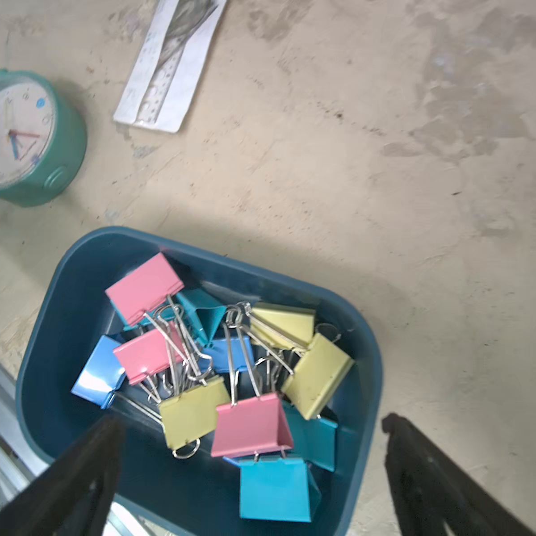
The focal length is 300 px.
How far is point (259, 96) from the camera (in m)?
0.304
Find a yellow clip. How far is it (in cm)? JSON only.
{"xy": [325, 363], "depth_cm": 22.3}
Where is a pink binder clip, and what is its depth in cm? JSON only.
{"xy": [253, 430], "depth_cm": 20.3}
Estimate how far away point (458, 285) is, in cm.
24.5
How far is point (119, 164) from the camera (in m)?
0.319
